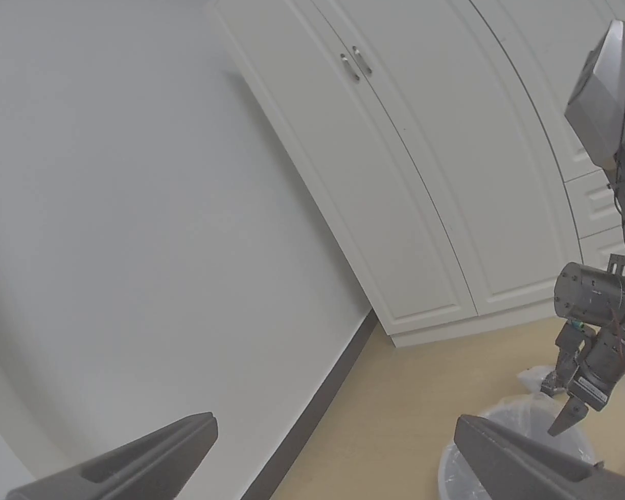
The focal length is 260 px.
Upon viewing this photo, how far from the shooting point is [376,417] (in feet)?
2.51

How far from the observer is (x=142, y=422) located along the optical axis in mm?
508

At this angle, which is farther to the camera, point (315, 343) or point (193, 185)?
point (315, 343)

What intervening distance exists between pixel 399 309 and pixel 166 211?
915mm

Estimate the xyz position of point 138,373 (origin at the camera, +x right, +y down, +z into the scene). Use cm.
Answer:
(-44.9, 29.5, 55.6)

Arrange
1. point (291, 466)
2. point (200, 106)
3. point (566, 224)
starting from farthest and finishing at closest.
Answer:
point (200, 106) > point (291, 466) > point (566, 224)

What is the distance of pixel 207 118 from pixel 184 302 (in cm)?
77.4

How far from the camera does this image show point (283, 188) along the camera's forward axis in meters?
1.24

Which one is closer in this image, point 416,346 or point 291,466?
point 291,466

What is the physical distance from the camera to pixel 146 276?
67.0 centimetres

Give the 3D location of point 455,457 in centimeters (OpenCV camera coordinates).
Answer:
(22.9, 32.9, 30.6)

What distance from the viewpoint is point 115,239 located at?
64.1 centimetres

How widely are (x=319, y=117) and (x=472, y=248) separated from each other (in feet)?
2.26

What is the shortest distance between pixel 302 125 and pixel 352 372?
105.1cm

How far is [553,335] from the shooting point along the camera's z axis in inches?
24.67

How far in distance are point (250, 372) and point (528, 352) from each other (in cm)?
90.8

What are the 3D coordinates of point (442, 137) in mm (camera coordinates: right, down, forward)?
(385, -351, 727)

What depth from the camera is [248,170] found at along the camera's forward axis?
43.93 inches

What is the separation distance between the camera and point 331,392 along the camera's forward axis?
0.99m

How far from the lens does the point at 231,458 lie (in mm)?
612

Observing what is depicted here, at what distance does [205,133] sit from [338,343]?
1.06 metres

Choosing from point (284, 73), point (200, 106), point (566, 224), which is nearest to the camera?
point (566, 224)
